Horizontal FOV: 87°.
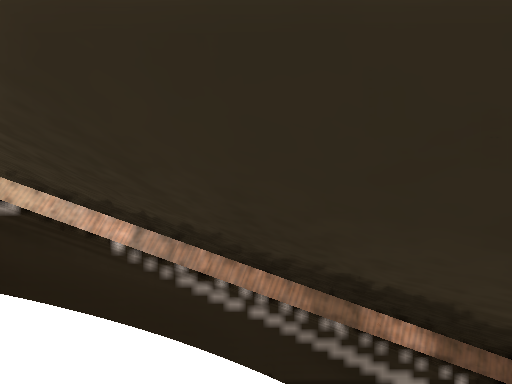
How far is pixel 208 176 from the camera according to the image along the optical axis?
0.234m

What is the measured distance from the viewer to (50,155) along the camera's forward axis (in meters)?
0.372

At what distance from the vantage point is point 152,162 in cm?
25.0

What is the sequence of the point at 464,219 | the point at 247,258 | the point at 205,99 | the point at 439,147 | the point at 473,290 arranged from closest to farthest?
the point at 439,147 → the point at 205,99 → the point at 464,219 → the point at 473,290 → the point at 247,258

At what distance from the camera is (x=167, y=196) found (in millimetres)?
363

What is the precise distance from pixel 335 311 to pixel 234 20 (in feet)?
3.427

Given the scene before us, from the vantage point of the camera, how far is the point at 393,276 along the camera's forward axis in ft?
1.156

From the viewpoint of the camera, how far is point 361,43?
8.0 centimetres

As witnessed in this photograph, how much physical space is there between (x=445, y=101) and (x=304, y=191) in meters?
0.113

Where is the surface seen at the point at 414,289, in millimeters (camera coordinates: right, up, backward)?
(228, -140, -384)

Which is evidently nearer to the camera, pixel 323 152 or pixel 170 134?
pixel 323 152

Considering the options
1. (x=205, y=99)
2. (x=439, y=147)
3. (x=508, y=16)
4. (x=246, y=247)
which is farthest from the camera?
(x=246, y=247)

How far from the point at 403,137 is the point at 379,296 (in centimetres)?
56.6

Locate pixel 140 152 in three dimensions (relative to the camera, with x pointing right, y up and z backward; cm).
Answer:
(-10.2, 3.5, -23.5)

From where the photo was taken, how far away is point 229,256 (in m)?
0.905

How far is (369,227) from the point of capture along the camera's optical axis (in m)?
0.217

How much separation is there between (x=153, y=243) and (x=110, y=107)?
0.916 m

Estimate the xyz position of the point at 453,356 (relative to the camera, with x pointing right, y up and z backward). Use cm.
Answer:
(69.2, -57.6, -93.7)

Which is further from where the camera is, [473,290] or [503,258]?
[473,290]

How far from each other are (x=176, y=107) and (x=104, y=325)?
1.024m

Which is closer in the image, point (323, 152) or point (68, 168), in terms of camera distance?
point (323, 152)

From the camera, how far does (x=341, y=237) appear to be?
26.9 centimetres

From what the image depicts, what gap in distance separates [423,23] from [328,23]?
0.024 m
